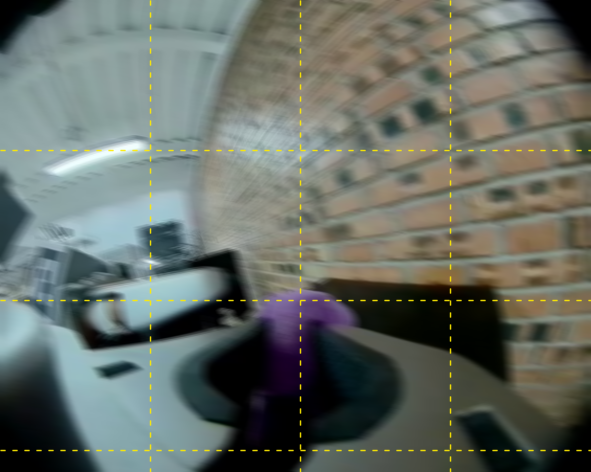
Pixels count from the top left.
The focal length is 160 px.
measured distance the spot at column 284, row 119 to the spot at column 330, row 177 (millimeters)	280
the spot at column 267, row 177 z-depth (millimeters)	617
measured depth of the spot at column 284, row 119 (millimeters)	460
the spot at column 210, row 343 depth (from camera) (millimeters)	63
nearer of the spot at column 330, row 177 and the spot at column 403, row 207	spot at column 403, row 207
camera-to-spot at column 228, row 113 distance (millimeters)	787
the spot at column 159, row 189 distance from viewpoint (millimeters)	2095
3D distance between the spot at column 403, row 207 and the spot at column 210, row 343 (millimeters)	348
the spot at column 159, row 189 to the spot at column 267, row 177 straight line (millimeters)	2671
